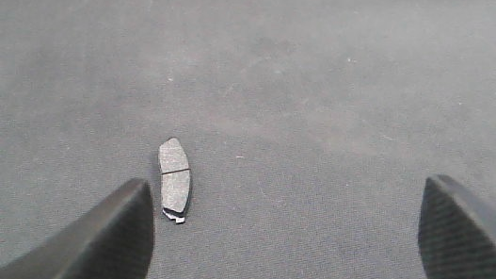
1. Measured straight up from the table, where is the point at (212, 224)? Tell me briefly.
Its height is 0.0 inches.
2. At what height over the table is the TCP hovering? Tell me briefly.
The tips are 15.6 inches up.
